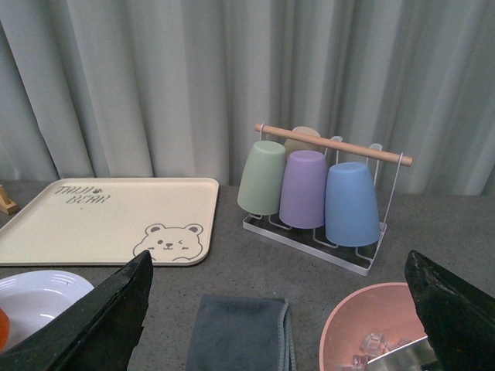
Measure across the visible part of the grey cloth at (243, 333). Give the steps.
Real size ~ 12.0 cm
Edges: (192, 333), (291, 333)
Size in pixels = 291 - 192 = 99 px
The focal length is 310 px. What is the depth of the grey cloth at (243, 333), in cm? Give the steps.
Distance from the camera = focal length * real size / size in pixels = 310 * 12.0 / 99 = 37.6 cm
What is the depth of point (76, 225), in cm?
58.3
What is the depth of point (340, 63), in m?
0.61
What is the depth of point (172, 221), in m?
0.59
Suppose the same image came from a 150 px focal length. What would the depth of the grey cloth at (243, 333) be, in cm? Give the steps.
Distance from the camera = focal length * real size / size in pixels = 150 * 12.0 / 99 = 18.2 cm
